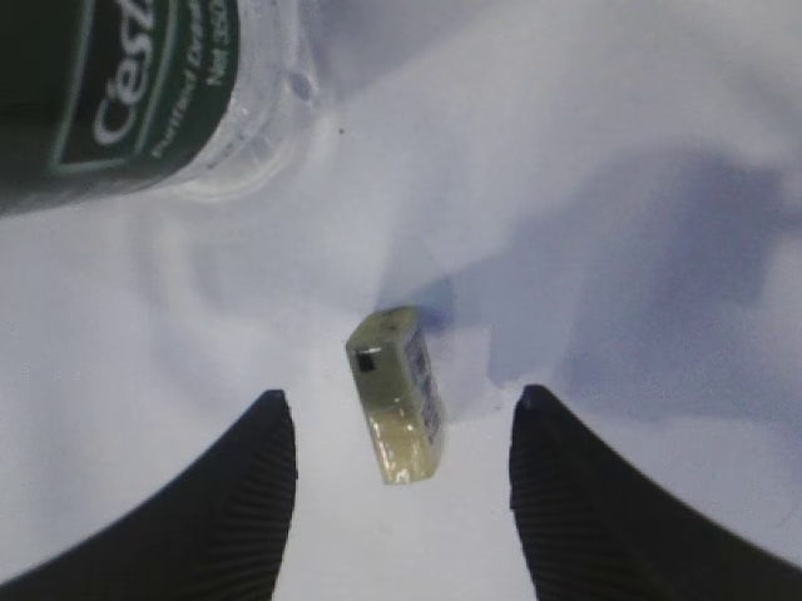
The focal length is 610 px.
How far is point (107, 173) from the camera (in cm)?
9.1
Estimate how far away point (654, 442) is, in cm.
14.0
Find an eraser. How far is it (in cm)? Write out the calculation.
Pixel: (397, 396)
Edge pixels: (377, 312), (419, 480)
Size in the image = √((419 − 377)² + (480 − 312)²) = 173 px
Real size ≈ 3.8 cm
Depth = focal length × real size / size in the image = 610 × 3.8 / 173 = 13.4 cm
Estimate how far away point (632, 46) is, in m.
0.12
